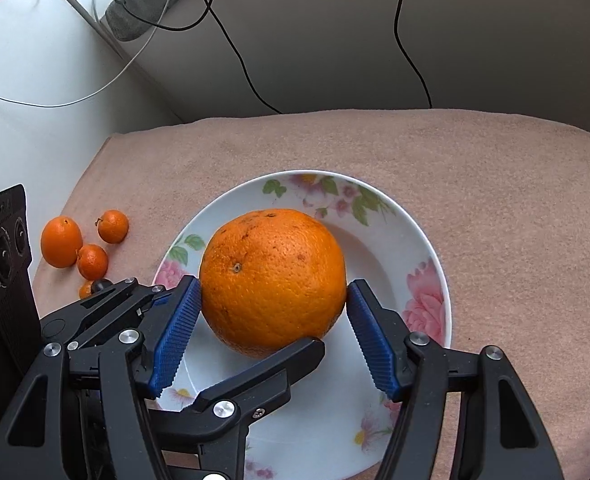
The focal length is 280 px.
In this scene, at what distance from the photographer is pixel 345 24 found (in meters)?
0.236

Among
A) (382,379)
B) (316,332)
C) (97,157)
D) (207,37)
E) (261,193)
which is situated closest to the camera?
(382,379)

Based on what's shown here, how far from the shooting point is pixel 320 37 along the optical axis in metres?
0.263

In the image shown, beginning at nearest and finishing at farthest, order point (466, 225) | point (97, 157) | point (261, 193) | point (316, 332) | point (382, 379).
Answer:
1. point (382, 379)
2. point (316, 332)
3. point (466, 225)
4. point (261, 193)
5. point (97, 157)

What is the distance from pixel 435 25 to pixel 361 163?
197 mm

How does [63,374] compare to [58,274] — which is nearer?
[63,374]

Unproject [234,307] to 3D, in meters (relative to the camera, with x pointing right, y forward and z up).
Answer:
(-0.023, 0.106, -0.027)

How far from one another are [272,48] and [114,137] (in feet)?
1.045

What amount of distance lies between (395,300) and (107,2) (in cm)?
62.4

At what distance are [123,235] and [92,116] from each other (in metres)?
0.304

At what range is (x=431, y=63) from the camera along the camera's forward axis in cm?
24.6

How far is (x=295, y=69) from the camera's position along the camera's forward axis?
0.322 m

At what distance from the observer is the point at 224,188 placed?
0.743 feet

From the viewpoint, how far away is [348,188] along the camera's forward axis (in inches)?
5.78

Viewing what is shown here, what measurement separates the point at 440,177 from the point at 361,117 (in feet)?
0.276

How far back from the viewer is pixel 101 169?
36.6cm

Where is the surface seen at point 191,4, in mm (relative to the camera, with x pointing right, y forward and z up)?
(-131, 248, 308)

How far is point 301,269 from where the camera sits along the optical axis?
106 mm

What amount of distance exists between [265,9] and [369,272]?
30.9 centimetres

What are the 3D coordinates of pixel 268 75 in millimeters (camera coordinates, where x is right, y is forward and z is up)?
(-34, 345, 232)

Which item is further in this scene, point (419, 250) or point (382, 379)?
point (419, 250)

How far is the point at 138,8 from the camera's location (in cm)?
25.8

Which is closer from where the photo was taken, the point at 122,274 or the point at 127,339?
the point at 127,339
